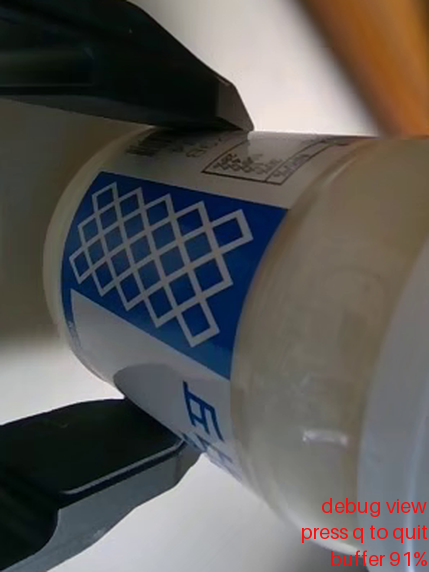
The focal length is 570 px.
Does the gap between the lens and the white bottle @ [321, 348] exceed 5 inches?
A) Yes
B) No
B) No
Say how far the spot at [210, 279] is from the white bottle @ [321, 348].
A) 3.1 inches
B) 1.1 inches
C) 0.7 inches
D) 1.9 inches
C) 0.7 inches
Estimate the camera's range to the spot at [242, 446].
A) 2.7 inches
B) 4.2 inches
A) 2.7 inches
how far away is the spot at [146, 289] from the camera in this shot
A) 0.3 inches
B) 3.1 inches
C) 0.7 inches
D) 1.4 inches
B) 3.1 inches
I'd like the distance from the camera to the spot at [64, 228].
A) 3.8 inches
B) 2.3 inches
A) 3.8 inches
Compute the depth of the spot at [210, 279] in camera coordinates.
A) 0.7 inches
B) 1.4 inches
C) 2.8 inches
C) 2.8 inches
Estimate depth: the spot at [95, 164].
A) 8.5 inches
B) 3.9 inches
B) 3.9 inches
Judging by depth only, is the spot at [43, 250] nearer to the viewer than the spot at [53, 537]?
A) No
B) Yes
A) No
